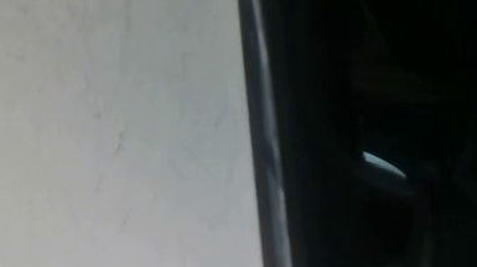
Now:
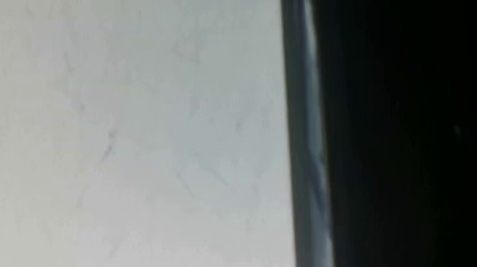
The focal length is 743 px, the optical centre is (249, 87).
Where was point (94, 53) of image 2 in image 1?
[107, 74]
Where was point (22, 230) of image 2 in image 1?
[52, 210]
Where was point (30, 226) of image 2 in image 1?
[58, 207]
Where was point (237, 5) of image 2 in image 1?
[212, 36]
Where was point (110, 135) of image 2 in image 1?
[119, 135]
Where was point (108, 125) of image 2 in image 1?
[117, 127]
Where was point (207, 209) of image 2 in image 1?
[193, 189]
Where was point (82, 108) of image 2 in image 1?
[97, 115]
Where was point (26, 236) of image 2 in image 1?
[55, 215]
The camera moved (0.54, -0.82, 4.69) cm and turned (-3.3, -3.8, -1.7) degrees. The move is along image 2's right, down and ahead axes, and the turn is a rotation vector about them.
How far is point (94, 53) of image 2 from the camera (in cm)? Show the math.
Match in image 1: (107, 74)
Lens distortion: small
Corrected for the turn = (107, 74) rotated by (3.3, 3.8, 1.7) degrees = (158, 28)
Shift in x = 158 − 94 = 64 px
Pixels from centre = 158 − 249 = -91 px
Depth = (focal length × move right − pixels from centre × move ahead) ÷ shift = (743 × 0.54 − (-91) × 4.69) ÷ 64 = (401.22 − (-426.79)) ÷ 64 = 828.01 ÷ 64 = 12.9 cm
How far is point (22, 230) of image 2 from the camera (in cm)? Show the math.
Match in image 1: (52, 210)
Lens distortion: small
Corrected for the turn = (52, 210) rotated by (3.3, 3.8, 1.7) degrees = (102, 160)
Shift in x = 102 − 22 = 80 px
Pixels from centre = 102 − 249 = -147 px
Depth = (focal length × move right − pixels from centre × move ahead) ÷ shift = (743 × 0.54 − (-147) × 4.69) ÷ 80 = (401.22 − (-689.43)) ÷ 80 = 1090.65 ÷ 80 = 13.6 cm
